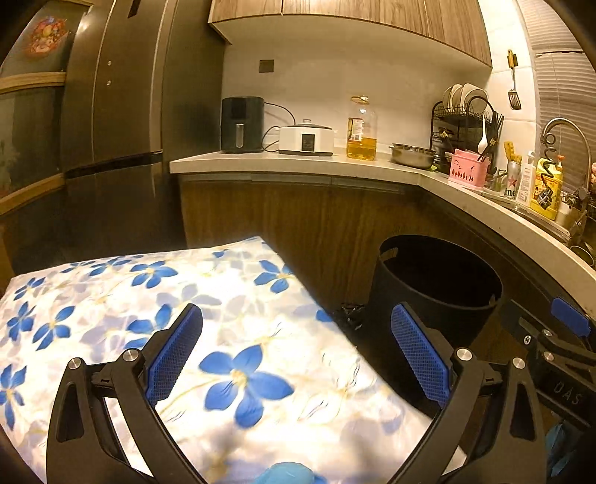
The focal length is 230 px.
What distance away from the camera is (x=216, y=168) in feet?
2.594

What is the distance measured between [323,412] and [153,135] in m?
0.901

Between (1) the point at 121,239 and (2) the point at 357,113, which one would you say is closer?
(1) the point at 121,239

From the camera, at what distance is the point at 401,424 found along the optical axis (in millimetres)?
161

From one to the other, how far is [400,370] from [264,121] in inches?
52.34

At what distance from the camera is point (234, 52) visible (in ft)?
3.307

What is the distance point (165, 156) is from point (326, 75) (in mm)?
990

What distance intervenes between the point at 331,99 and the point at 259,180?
29.66 inches

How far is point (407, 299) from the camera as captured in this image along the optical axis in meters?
0.254

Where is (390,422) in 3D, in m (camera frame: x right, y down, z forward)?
(0.096, 0.181, 0.166)

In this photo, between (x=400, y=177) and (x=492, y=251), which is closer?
(x=492, y=251)

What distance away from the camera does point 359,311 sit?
32.02 inches

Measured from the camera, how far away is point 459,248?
365 millimetres

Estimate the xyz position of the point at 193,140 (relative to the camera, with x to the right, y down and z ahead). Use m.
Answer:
(-0.489, -0.487, 0.934)

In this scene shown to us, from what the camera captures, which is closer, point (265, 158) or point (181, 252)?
point (181, 252)

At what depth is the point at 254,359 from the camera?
23.6 cm

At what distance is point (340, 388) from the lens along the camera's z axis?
0.210 meters

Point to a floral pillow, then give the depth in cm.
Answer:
(248, 381), 20.6 cm
